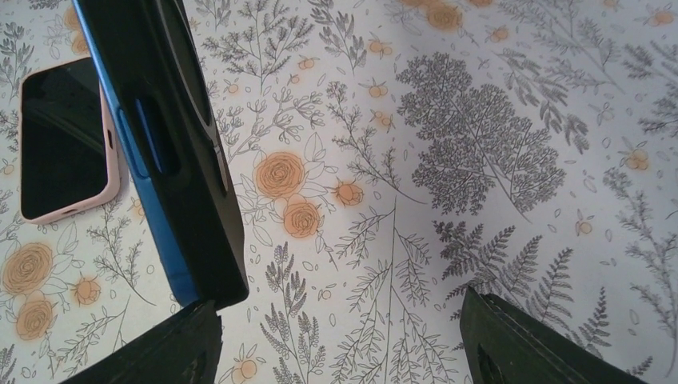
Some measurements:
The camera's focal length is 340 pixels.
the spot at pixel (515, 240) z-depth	0.231m
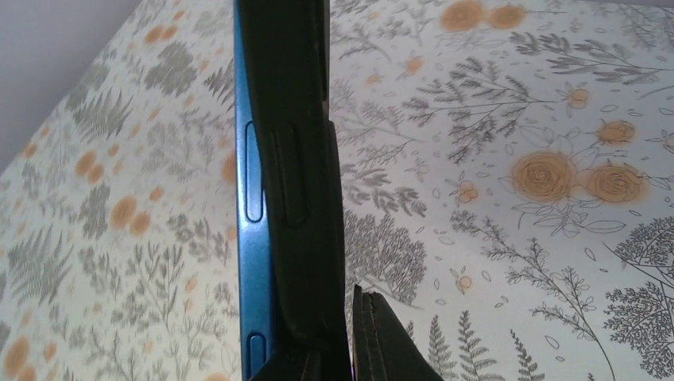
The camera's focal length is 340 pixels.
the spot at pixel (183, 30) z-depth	0.529m
